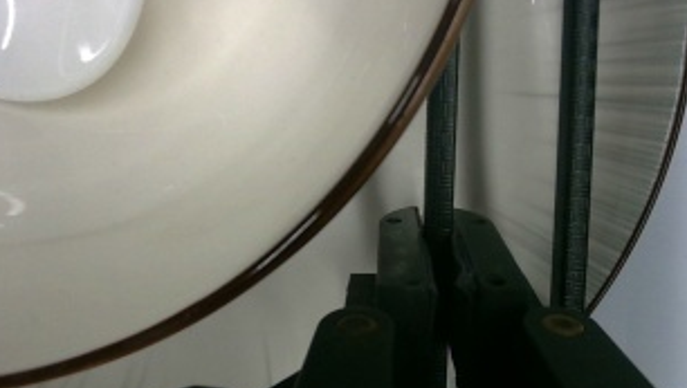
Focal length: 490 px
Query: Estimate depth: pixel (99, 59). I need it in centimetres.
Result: 8.8
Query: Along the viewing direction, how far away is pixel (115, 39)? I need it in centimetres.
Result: 8.7
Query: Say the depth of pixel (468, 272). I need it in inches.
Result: 3.2
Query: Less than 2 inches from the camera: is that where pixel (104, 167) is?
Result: nope
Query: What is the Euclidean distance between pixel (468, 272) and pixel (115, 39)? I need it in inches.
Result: 2.8
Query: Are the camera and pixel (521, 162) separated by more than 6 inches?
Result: nope
